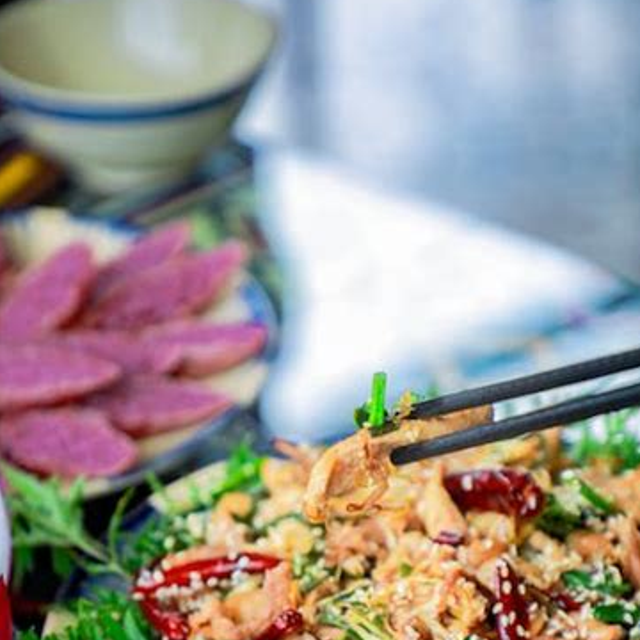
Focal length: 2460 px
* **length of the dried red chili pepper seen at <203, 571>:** 5 centimeters
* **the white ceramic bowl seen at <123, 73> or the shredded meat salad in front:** the shredded meat salad
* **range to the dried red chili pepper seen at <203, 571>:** 76 centimeters
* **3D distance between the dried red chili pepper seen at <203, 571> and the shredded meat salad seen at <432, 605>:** 8 centimeters
